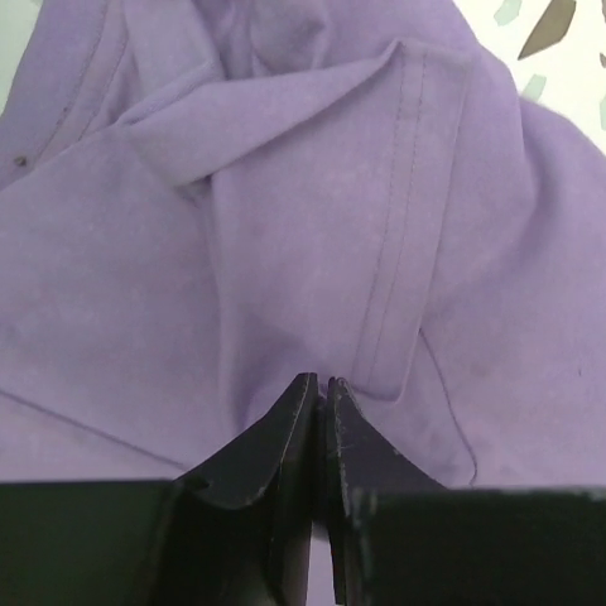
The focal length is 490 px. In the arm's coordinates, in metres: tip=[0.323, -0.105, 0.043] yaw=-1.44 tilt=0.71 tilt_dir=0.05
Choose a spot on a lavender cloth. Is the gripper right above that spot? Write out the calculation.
Lavender cloth: pixel (221, 198)
Spot straight below the gripper: (319, 369)
Error right in the image ~ -0.031 m
Error up in the image ~ 0.057 m
Image right, in the arm's axes = (cos(yaw), sin(yaw)) = (cos(-1.44), sin(-1.44)) = (0.130, -0.991)
Image up, in the arm's axes = (-sin(yaw), cos(yaw)) = (0.991, 0.130)
Move = error right * image right + error up * image up = -0.031 * (0.130, -0.991) + 0.057 * (0.991, 0.130) = (0.052, 0.038) m
Goal = tip + move = (0.323, -0.105) + (0.052, 0.038) = (0.375, -0.067) m
Distance to move = sqrt(0.052**2 + 0.038**2) = 0.064 m
Lined up (within 0.02 m)? 0.064 >= 0.02, so no
